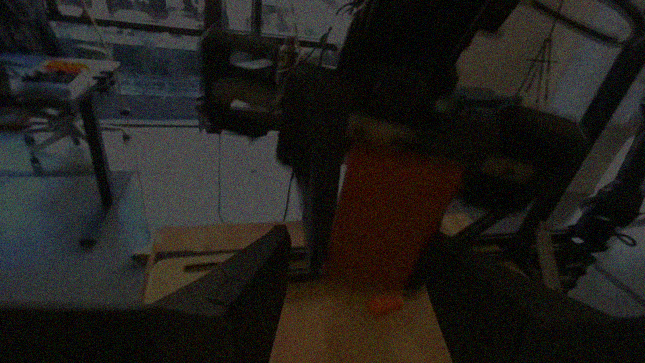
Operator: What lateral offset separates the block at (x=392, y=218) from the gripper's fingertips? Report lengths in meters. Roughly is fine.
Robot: right: 0.01 m
